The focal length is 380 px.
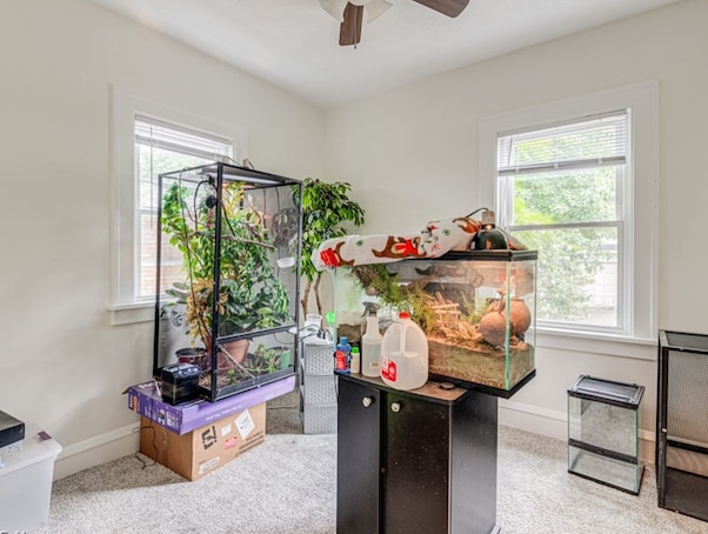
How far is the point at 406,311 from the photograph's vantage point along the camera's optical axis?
4.84ft

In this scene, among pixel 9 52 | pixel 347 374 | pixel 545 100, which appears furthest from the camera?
pixel 545 100

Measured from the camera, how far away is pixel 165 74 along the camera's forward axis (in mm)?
2437

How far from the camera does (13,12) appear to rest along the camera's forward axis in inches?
72.4

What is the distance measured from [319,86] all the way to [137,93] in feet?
4.88

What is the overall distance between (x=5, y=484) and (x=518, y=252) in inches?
86.8

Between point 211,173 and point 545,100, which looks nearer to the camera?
point 211,173

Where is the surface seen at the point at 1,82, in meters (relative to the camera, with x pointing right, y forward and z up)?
(-1.71, 1.80, 0.89)

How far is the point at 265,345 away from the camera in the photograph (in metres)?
2.43

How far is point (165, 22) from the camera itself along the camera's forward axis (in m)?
2.31

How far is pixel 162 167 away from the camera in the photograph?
2.47 m

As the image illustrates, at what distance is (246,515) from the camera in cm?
178

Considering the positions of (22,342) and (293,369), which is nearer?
(22,342)

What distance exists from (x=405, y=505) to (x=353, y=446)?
0.89ft

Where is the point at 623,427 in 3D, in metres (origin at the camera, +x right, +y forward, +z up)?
(1.45, 2.06, -0.87)

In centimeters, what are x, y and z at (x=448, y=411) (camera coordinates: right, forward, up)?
(31, 126, -48)

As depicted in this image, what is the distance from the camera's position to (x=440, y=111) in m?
3.02

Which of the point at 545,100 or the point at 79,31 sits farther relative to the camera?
the point at 545,100

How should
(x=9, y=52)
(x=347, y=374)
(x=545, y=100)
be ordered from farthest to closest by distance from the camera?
(x=545, y=100)
(x=9, y=52)
(x=347, y=374)

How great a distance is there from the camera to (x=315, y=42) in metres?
2.56

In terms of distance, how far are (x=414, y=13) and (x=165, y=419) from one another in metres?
2.71

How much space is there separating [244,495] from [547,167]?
2721 millimetres

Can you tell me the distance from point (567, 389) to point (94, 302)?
2878 millimetres
